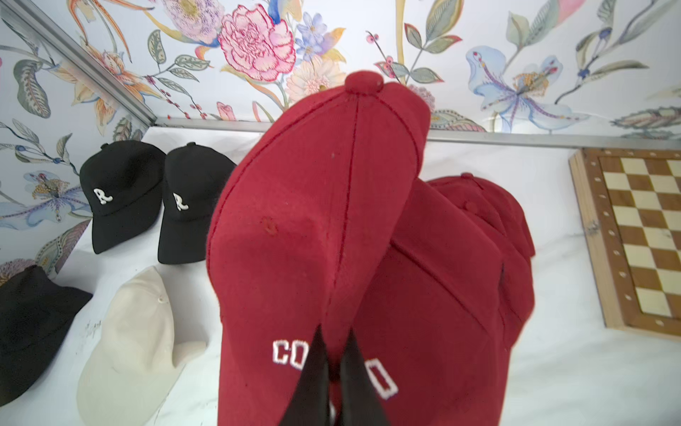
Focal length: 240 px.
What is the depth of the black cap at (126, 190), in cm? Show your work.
True size: about 19.1 cm
Endpoints: (117, 141), (135, 235)
Size in the image = sqrt((135 - 117)^2 + (235 - 141)^2) = 96 px
Distance from the camera = focal length * true size / size in the image = 240 * 19.1 / 96 = 47.8 cm
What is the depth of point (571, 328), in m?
0.31
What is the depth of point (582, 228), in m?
0.35
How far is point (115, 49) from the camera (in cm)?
51.3
